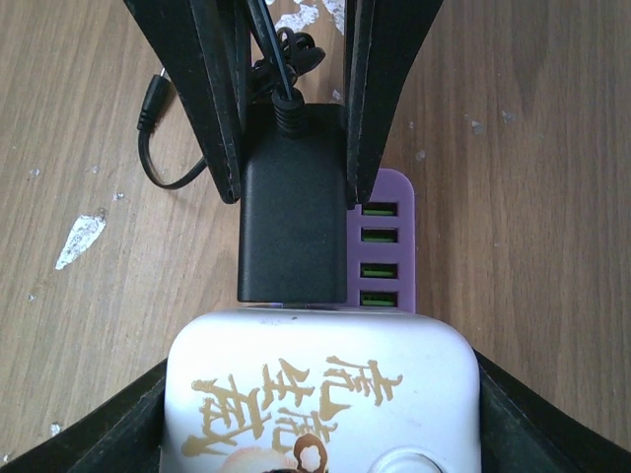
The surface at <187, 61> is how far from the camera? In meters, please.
0.072 m.
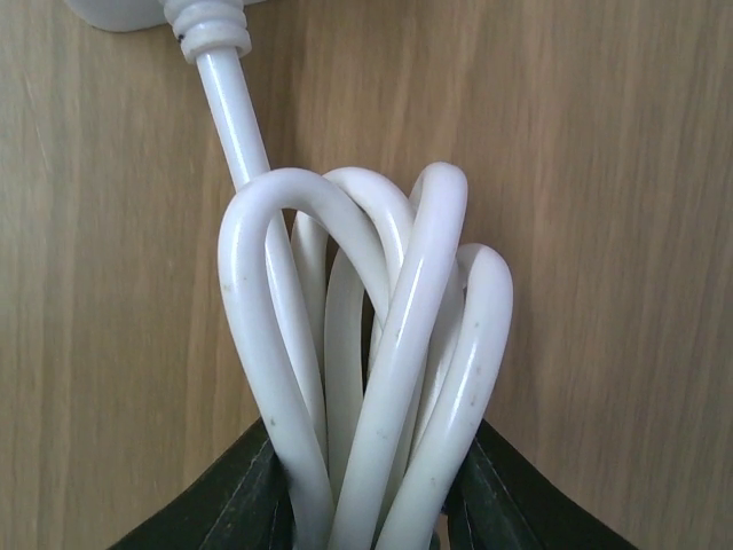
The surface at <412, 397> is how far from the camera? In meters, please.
0.071 m.
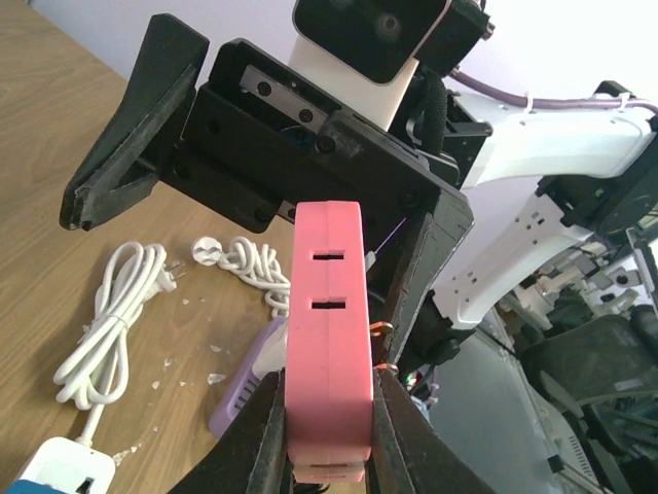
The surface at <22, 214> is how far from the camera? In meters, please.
0.373 m.
